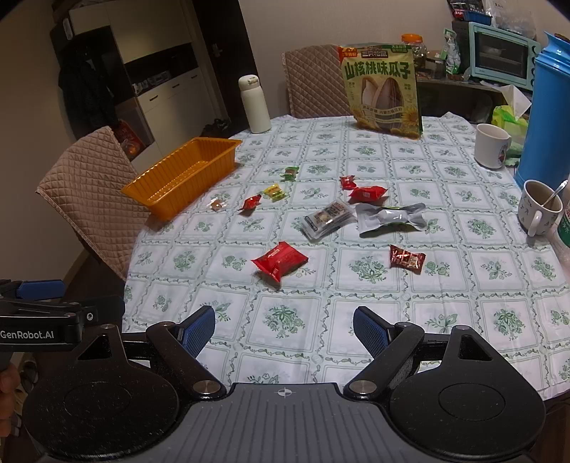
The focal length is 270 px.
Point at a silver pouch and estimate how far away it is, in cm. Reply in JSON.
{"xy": [390, 217], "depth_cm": 38.2}
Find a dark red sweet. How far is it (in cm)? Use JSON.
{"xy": [405, 258], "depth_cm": 33.3}
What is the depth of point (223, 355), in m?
0.30
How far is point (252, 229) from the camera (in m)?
0.46
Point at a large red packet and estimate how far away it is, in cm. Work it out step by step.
Position in the image: (280, 262)
Opposite edges: (263, 272), (296, 249)
Span in the image = √((296 − 263)² + (272 − 249)²) = 40 px
True span ≈ 5.6 cm
Depth = focal length × true span ÷ span in the image = 270 × 5.6 ÷ 40 = 37.8 cm
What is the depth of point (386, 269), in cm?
34.4
